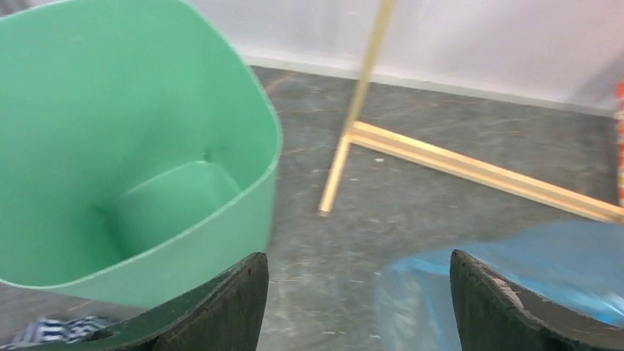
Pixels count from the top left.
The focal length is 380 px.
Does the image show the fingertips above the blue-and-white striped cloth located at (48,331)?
yes

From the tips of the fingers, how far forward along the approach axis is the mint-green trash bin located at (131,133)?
about 26.2 cm

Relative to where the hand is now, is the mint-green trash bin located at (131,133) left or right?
left

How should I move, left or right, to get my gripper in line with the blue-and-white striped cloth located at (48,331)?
left

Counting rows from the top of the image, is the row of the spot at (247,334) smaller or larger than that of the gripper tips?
larger

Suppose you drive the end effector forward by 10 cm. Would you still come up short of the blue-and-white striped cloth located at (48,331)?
no

